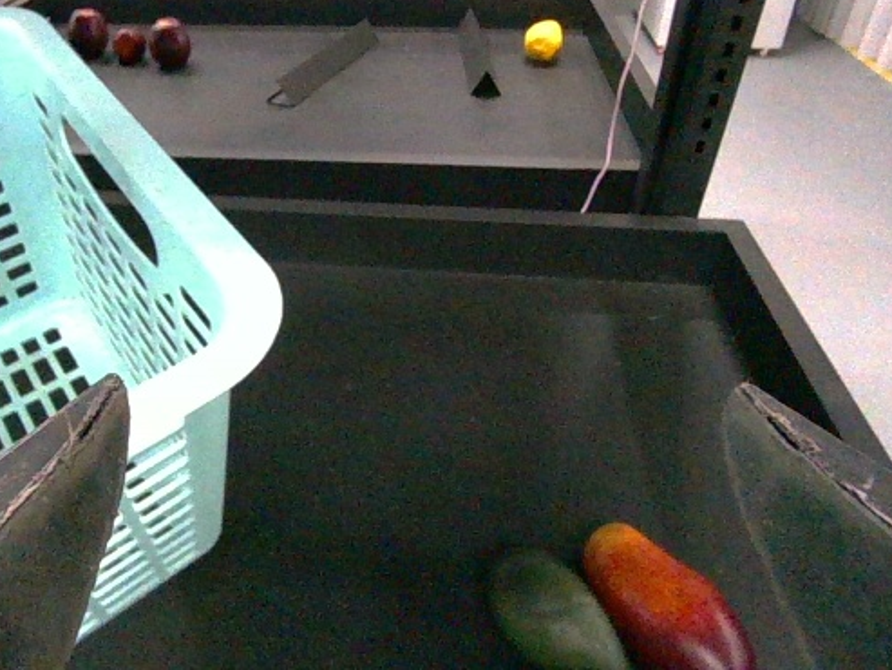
The dark-green fruit @ [556, 618]: how far above or below the gripper axis, as the wrist camera sees it, in millimeters? Count down as positive. Answer: 355
How far apart sideways are the gripper tips and the dark-green fruit @ [556, 618], and in what direction, in millimeters? Count right as positive. Answer: 110
What advance is still needed to bring the fingertips level with the dark-green fruit @ [556, 618], in millimeters? Answer: 194
